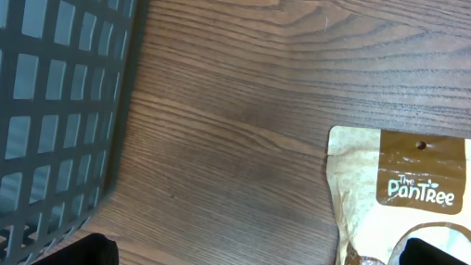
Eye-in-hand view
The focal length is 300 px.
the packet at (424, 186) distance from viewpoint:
246 mm
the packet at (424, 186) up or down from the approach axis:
down
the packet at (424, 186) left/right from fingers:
right 139 mm
